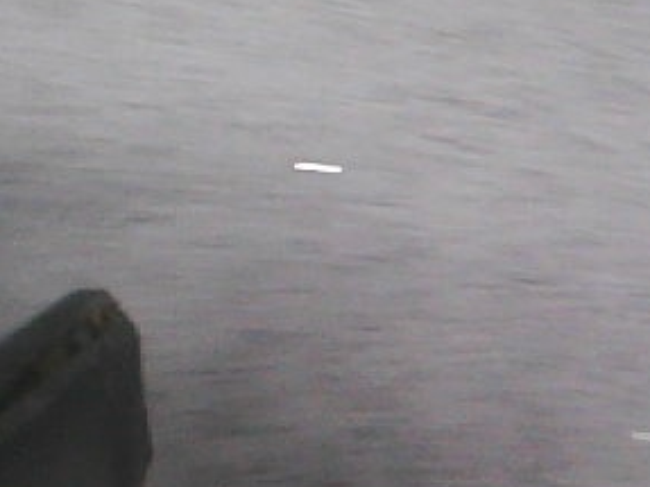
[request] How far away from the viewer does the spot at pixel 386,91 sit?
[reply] 24.2 centimetres
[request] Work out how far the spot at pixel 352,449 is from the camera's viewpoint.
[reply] 22.6 centimetres
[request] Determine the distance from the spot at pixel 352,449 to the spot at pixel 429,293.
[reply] 3.5 centimetres
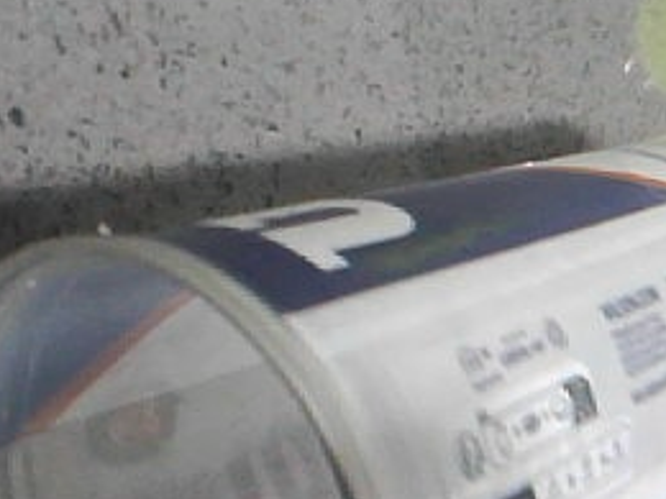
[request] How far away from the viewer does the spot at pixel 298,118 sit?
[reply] 24.2 centimetres
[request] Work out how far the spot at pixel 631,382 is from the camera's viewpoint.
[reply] 18.0 centimetres
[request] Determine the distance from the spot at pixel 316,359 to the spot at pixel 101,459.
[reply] 5.8 centimetres
